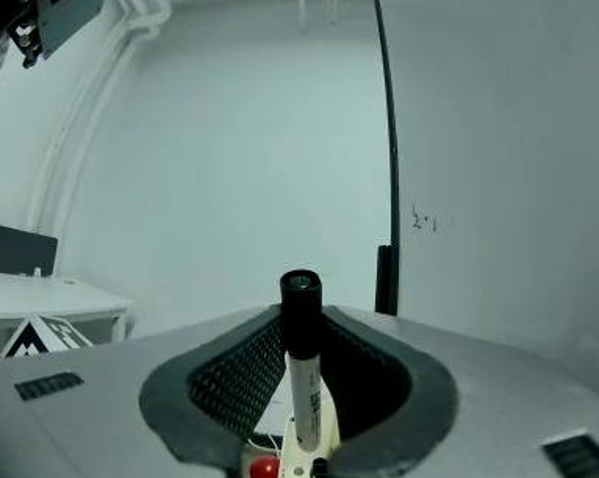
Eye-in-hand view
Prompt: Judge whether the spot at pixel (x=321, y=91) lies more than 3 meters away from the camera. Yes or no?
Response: no

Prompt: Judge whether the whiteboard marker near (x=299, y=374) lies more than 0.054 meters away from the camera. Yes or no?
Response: yes

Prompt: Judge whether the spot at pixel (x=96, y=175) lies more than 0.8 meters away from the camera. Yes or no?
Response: yes

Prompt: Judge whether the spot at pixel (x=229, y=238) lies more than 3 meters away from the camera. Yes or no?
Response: no

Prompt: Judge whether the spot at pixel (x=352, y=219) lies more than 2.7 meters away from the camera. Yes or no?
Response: no

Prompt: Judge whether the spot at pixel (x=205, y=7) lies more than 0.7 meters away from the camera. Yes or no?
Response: yes

